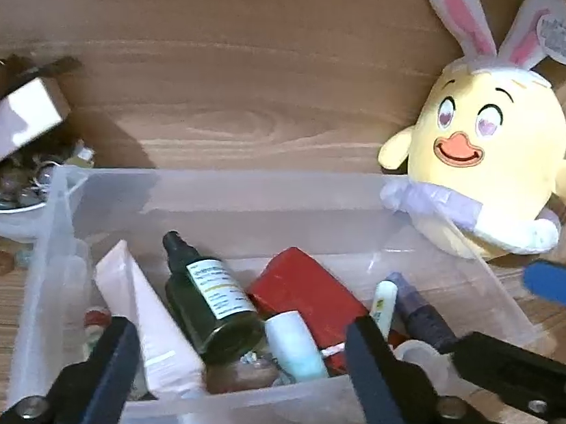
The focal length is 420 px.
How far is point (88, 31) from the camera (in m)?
0.285
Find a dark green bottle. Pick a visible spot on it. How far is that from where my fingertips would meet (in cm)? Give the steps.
Where the fingertips would meet: pixel (241, 327), depth ≈ 13.1 cm
Dark green bottle: pixel (210, 306), depth ≈ 21.9 cm
Ahead = object depth − fingertip depth = 21.9 − 13.1 = 8.8 cm
Right of the fingertips ≈ -1.7 cm
Down from the fingertips ≈ 1.2 cm
Total distance = √(ahead² + right² + down²) = √(8.8² + (-1.7)² + 1.2²) = 9.0 cm
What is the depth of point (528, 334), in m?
0.189
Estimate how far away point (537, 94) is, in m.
0.273
